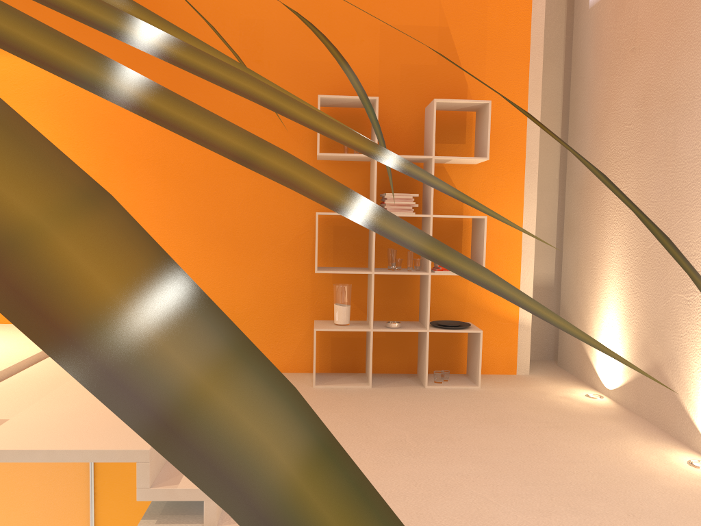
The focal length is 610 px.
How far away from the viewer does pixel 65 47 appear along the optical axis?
182 millimetres

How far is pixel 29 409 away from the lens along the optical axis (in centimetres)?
271

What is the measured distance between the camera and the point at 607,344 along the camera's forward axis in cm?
417

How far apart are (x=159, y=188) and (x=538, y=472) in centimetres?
318

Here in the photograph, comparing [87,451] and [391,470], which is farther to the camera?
[391,470]

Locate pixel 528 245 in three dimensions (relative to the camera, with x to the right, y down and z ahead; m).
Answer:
(1.36, -0.13, 4.63)

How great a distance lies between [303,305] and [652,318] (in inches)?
92.8

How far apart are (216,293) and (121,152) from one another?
4.05 ft

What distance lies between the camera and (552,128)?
508cm

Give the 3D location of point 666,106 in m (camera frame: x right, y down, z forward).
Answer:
(1.83, -0.91, 3.51)

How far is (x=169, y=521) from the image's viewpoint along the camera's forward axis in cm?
234

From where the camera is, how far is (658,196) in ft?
11.7

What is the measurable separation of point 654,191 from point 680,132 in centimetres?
39

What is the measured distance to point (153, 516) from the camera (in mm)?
2372

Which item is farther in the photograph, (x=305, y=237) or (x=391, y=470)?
(x=305, y=237)

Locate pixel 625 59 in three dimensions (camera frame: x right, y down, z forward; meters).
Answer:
(1.81, -1.34, 4.00)

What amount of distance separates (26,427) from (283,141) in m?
2.67

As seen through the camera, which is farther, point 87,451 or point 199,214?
point 199,214

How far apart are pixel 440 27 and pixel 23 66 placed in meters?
3.02

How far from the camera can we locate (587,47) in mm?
4572

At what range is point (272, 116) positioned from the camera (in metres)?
4.46

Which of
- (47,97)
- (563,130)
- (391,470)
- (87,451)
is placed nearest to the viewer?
(87,451)

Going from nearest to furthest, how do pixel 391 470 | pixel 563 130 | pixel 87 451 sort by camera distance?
pixel 87 451, pixel 391 470, pixel 563 130
